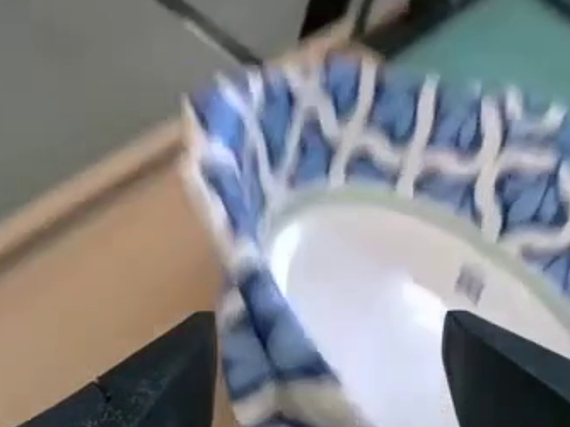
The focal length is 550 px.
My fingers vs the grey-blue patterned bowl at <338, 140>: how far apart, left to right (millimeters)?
Roughly 11 millimeters right for the grey-blue patterned bowl at <338, 140>.
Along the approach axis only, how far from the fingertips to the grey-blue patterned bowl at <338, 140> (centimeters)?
Looks like 11.4 centimeters.
